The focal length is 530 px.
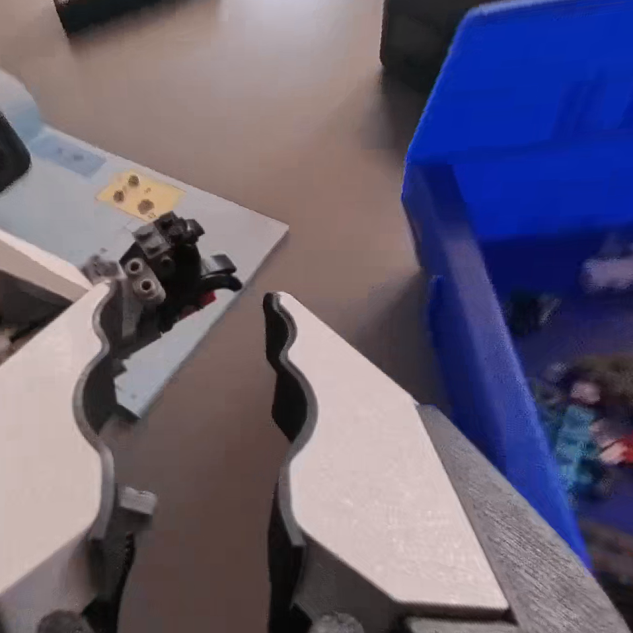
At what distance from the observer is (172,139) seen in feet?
1.070

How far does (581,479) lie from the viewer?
0.207m

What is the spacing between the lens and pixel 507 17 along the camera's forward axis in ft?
0.649

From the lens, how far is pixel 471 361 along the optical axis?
184mm

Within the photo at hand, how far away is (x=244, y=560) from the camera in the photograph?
19.5 centimetres

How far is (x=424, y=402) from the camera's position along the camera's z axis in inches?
9.10

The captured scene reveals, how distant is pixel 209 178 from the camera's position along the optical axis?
307 millimetres

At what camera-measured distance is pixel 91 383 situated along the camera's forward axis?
0.092 m
